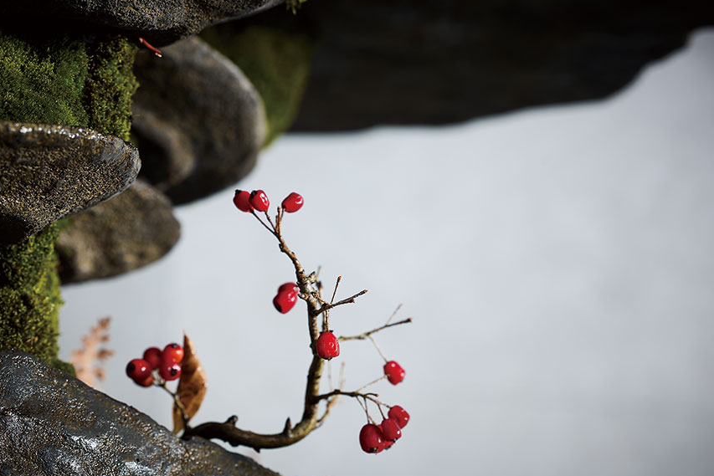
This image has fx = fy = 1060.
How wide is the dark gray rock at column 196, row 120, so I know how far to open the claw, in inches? roughly 2.5 in
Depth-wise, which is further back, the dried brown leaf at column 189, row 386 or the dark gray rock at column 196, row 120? the dark gray rock
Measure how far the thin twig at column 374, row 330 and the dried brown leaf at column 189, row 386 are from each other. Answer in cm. roughly 7.6 cm
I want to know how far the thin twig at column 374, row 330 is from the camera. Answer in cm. roughly 35.3 cm
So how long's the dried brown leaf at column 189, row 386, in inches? roughly 1.3 in
